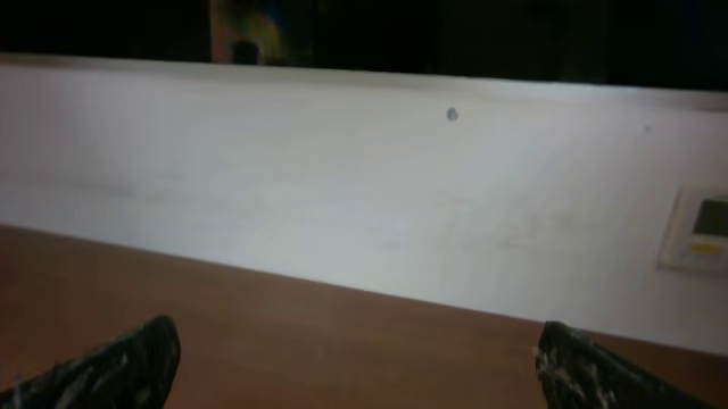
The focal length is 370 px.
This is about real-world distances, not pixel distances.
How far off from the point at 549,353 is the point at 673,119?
613 mm

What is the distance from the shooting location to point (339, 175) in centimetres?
65.9

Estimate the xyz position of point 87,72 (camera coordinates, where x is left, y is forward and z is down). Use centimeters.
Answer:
(54.6, 72.8, -26.2)

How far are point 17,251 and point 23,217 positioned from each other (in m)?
0.172

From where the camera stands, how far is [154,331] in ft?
0.276

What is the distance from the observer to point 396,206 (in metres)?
0.649

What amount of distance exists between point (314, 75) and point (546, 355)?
612 millimetres

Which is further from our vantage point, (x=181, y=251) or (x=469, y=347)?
(x=181, y=251)

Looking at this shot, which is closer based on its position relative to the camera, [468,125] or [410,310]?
[468,125]

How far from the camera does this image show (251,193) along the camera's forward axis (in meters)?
0.708

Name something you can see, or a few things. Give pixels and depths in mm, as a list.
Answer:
- white wall fitting (700, 228): 539 mm

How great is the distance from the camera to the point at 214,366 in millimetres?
479

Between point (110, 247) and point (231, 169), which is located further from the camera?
point (110, 247)

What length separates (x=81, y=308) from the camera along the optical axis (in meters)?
0.578

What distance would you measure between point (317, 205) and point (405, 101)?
24.1 centimetres

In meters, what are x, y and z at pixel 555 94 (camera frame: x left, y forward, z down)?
(-0.294, 0.553, -0.164)

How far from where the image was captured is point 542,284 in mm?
623

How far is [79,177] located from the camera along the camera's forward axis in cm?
79.8
